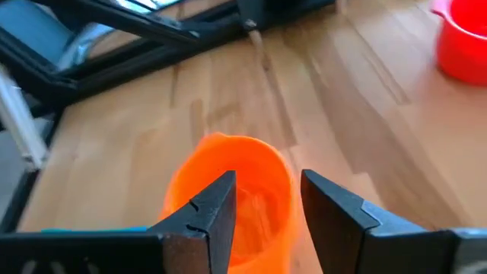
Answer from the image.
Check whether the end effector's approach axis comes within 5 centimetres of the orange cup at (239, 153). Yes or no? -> Yes.
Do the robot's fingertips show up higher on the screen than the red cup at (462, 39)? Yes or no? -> No.
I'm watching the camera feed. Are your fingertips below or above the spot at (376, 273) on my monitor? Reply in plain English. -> The fingertips appear above the spot at (376, 273) in the photo.
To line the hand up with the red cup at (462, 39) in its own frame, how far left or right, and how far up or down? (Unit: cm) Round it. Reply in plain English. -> In the tool frame, pointing the fingers straight at the red cup at (462, 39) calls for a shift of 14 centimetres right and 6 centimetres up.
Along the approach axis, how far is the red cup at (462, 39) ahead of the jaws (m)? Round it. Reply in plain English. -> The axial distance from the jaws to the red cup at (462, 39) is 0.09 metres.
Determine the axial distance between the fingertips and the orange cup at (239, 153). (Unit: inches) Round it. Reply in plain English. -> The axial distance from the jaws to the orange cup at (239, 153) is 3 inches.
